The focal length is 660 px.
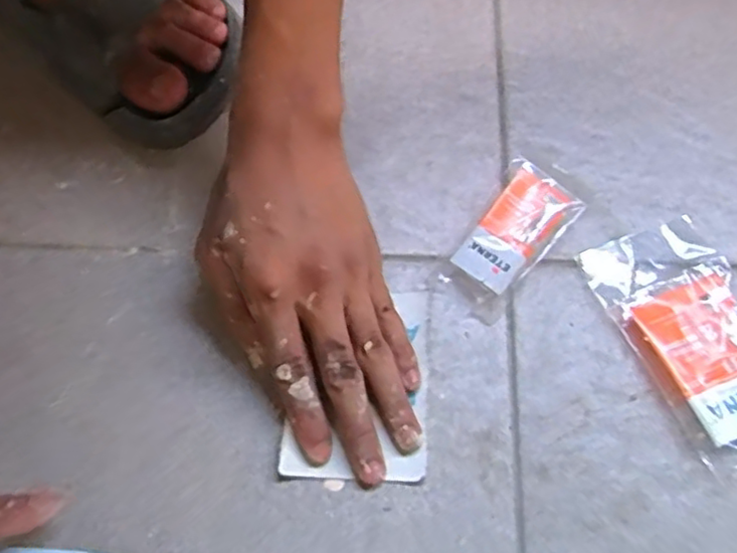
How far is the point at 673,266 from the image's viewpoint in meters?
0.360

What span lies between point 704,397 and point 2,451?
0.351 meters

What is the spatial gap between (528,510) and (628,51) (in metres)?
0.306

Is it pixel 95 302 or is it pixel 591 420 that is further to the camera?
pixel 95 302

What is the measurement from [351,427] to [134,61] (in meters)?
0.251

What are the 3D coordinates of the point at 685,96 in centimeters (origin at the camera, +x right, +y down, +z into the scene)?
(20.4, -11.6, 41.3)

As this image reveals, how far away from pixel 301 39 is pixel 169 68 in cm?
12.6

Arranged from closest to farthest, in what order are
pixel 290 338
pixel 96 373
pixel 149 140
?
pixel 290 338 → pixel 96 373 → pixel 149 140

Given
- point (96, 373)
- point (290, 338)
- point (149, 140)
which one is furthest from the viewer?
point (149, 140)

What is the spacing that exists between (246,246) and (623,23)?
312 mm

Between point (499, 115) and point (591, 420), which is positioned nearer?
point (591, 420)

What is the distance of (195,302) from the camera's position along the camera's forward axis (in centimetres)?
36.2

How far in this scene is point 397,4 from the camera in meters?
0.464

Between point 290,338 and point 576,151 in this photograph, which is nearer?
point 290,338

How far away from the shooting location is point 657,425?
0.327 m

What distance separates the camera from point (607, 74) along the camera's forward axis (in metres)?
0.426

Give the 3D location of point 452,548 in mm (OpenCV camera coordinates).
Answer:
(40, 130, 310)

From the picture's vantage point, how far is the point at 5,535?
287 millimetres

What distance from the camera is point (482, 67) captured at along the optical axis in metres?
0.434

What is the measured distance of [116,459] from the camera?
1.094 feet

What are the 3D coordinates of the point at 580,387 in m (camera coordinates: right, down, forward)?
(0.112, 0.059, 0.341)

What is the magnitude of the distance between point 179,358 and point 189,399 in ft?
0.076

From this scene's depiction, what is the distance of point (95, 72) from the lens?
40.2 centimetres
